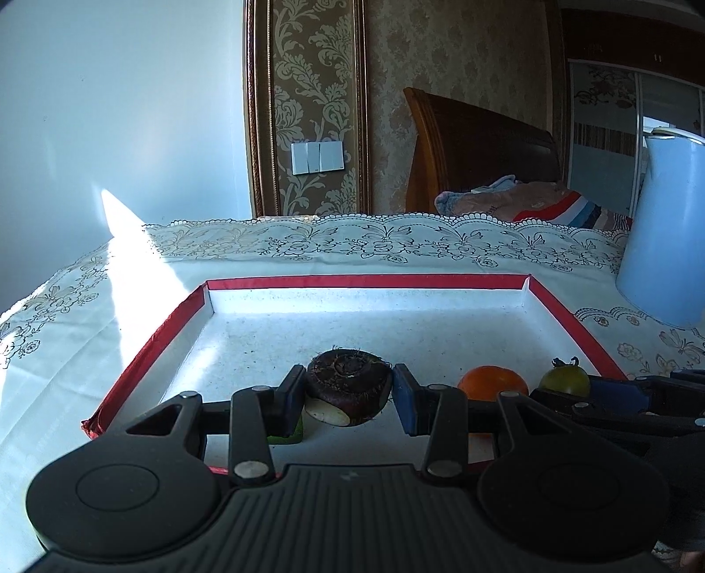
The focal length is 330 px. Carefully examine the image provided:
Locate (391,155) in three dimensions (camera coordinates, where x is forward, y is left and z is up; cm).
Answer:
(111.8, -15.6, 49.8)

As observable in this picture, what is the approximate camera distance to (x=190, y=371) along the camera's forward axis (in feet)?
0.739

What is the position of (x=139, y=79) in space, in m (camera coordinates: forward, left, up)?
(0.554, 0.510, 0.523)

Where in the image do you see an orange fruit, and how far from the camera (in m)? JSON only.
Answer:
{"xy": [492, 382], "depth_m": 0.165}

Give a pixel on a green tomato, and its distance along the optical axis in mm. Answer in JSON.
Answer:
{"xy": [565, 381], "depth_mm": 149}

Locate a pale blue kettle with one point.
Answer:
(670, 229)

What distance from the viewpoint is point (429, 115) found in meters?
1.064

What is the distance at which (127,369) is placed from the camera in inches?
6.93

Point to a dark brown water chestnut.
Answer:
(349, 382)

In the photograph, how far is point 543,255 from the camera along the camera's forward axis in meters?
0.436

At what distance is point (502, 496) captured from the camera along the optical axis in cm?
4.8

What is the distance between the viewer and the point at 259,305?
0.966ft

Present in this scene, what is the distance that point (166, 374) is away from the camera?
21.1 centimetres

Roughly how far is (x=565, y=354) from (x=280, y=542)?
259 mm

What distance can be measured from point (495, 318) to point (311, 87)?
81.7 centimetres

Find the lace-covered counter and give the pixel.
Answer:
(309, 247)

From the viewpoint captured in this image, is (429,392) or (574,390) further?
(574,390)

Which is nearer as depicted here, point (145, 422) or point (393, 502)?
point (393, 502)

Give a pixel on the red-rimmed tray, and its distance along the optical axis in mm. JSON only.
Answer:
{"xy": [366, 282], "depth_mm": 292}

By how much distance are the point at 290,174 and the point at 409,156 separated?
54.7 cm

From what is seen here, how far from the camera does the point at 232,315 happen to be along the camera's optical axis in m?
0.294

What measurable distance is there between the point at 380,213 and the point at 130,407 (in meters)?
1.107

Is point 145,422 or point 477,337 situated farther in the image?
point 477,337
